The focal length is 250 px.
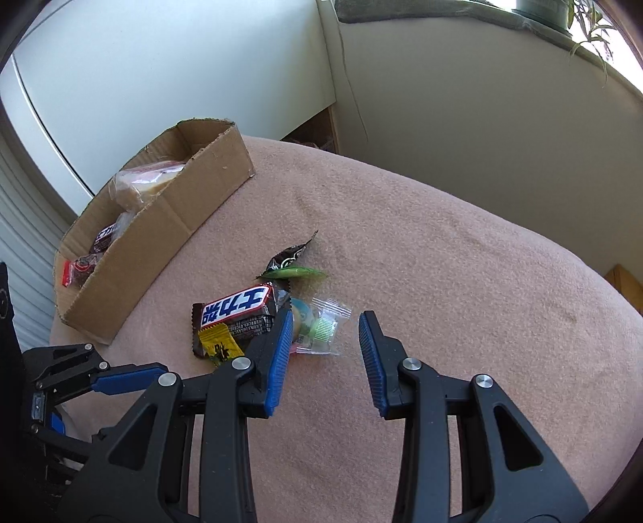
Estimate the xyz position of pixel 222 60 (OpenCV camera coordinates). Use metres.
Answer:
(-0.183, -0.356, 0.323)

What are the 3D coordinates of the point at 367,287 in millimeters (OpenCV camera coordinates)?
(29, 21, 159)

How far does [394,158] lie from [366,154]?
3.65 inches

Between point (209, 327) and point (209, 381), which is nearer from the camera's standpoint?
point (209, 381)

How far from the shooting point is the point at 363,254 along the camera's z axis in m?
0.173

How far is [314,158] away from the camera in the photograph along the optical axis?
24.5cm

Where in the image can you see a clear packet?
(321, 326)

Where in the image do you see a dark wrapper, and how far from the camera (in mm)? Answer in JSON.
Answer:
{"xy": [289, 257], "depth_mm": 162}

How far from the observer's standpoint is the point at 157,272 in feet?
0.644

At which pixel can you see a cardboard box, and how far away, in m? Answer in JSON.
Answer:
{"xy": [181, 213], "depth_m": 0.195}

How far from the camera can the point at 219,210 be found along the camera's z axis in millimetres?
233

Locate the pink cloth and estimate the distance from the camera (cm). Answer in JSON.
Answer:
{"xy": [442, 250], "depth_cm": 16.3}

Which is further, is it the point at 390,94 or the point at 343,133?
the point at 343,133

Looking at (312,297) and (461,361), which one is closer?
(461,361)

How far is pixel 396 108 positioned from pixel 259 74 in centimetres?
32.5

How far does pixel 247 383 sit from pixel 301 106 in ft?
2.040

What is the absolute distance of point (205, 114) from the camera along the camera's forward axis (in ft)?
1.195

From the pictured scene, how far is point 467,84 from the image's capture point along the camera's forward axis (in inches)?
13.87

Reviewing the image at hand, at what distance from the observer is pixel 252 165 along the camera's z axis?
0.820 feet

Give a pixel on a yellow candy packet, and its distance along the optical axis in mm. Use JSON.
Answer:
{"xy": [219, 345], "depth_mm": 134}

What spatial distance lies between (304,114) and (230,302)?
56.7 centimetres

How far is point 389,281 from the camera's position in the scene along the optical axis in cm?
15.8
